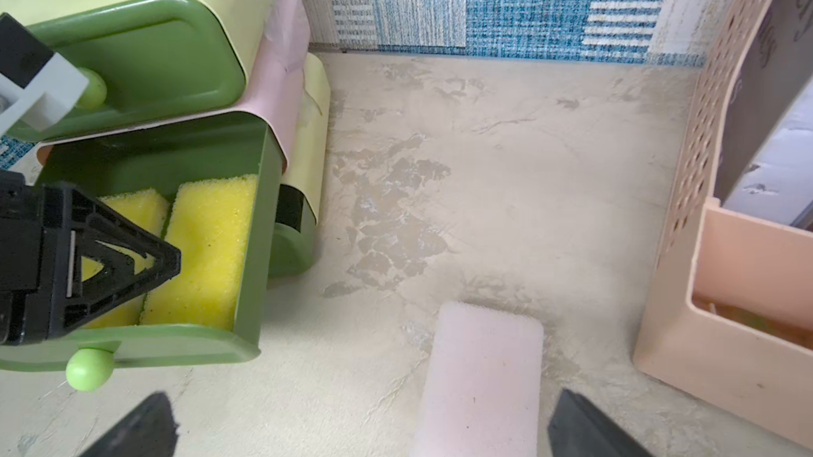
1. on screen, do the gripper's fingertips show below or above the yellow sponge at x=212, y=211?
In the camera image, the gripper's fingertips are below the yellow sponge at x=212, y=211.
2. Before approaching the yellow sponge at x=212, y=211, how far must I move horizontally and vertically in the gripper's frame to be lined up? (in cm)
You'd move 11.7 centimeters to the left and 4.9 centimeters down.
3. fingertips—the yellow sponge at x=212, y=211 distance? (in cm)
23.4 centimeters in a straight line.
